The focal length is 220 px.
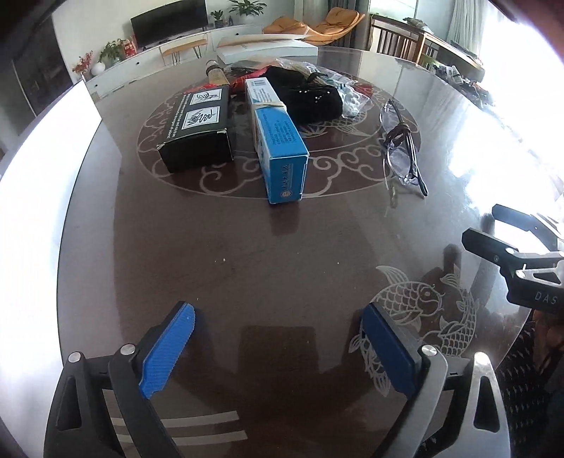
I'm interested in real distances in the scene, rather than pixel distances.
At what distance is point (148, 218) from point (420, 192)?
23.9 cm

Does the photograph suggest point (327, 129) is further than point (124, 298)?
Yes

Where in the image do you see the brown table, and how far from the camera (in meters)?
(247, 254), 0.139 meters

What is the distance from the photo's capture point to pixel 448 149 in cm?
20.5

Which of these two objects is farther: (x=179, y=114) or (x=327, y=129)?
(x=327, y=129)

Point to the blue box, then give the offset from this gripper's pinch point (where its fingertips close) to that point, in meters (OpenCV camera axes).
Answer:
(279, 141), offset (0.001, -0.097, -0.008)

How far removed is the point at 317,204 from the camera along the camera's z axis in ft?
0.514

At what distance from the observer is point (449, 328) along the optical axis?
111 mm

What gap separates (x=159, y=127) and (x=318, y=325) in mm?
278

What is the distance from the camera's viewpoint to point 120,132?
22.6 centimetres

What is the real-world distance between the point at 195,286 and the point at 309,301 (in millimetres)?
71

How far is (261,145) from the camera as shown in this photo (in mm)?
139

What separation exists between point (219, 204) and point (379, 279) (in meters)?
0.126

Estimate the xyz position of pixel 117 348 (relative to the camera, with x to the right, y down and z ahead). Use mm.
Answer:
(-110, 73, 107)

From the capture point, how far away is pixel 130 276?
13.1 centimetres

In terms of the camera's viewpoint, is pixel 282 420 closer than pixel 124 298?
Yes

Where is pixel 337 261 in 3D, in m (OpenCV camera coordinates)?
(0.039, 0.011, 0.136)

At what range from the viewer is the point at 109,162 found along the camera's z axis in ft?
0.640

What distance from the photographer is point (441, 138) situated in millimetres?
217
